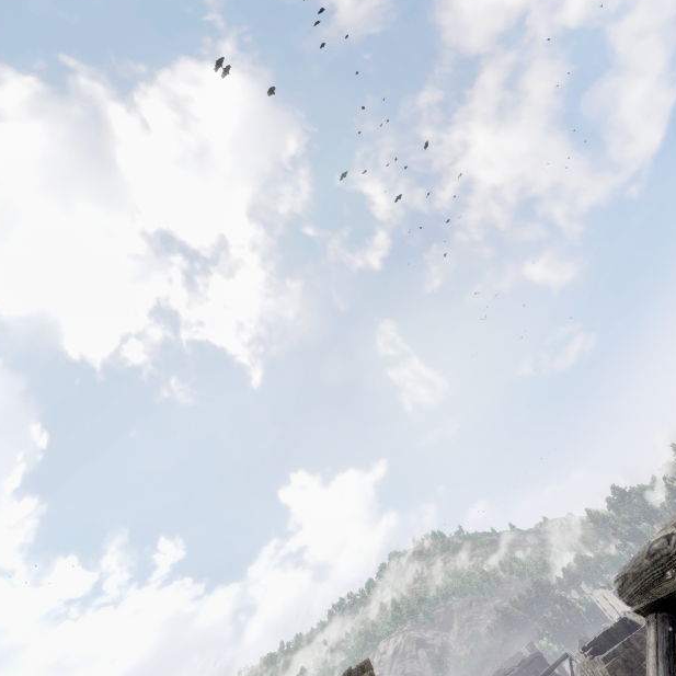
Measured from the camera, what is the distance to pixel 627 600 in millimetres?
3706

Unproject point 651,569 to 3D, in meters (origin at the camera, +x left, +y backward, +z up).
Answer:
(-2.78, -3.16, -2.03)

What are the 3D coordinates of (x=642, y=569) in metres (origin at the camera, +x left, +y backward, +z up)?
(-2.82, -3.29, -2.11)

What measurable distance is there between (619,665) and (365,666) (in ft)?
57.7

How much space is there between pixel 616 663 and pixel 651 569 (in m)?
30.4

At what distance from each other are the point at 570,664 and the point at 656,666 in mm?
52890

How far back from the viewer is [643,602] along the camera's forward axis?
11.4 ft

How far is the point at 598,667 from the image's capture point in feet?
75.3

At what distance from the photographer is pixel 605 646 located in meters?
30.7

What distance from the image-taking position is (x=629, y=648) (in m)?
23.3

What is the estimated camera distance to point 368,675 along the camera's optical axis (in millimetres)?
17303

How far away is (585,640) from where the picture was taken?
64.5 metres

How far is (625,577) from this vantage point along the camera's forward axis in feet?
11.9

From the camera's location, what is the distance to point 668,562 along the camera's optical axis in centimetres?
291

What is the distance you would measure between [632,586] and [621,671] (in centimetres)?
2993

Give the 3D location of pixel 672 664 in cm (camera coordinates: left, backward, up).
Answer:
(-284, -303, -274)
